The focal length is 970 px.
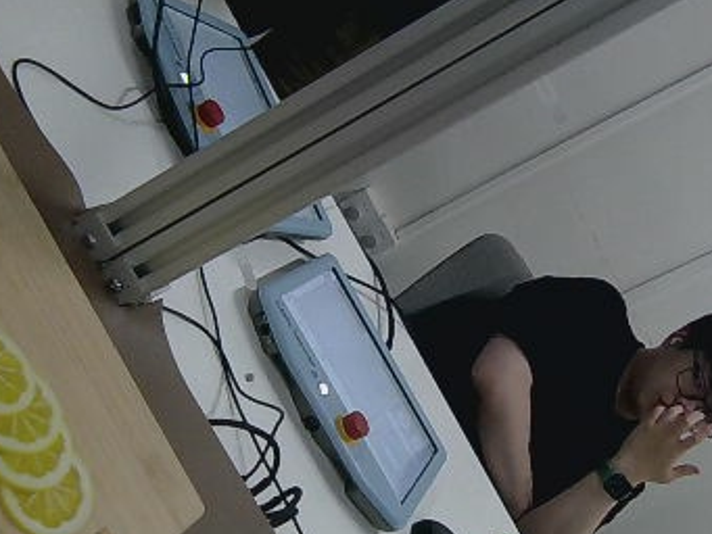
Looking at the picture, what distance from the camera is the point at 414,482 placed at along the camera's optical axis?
1081 mm

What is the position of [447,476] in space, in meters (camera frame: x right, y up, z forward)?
(0.118, -0.273, 1.238)

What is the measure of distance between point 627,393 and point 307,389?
0.769 metres

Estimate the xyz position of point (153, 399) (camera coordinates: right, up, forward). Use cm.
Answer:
(-12.8, -8.5, 63.2)

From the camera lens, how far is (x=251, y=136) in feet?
1.970

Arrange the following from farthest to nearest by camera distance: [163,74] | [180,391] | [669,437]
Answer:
[669,437]
[163,74]
[180,391]

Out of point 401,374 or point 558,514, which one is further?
point 558,514

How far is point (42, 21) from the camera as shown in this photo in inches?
37.28

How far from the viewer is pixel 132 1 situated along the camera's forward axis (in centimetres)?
108.1

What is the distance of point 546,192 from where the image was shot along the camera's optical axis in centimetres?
247.7

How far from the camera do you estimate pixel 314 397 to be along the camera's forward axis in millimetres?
987

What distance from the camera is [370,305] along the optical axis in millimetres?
1251

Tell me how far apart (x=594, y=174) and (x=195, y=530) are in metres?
1.987

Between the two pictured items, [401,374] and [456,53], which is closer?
[456,53]

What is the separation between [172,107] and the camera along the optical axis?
1.034 metres

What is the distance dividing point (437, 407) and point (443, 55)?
2.711 feet

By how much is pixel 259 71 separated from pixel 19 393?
801mm

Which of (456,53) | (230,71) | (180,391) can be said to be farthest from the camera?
(230,71)

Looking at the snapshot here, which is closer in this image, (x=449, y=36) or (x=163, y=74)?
(x=449, y=36)

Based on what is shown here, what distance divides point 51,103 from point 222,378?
28.6 centimetres

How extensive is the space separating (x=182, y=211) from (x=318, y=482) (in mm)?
428

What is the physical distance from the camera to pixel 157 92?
1.053 m

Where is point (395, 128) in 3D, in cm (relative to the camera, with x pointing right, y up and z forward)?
(2.4, 8.1, 57.2)
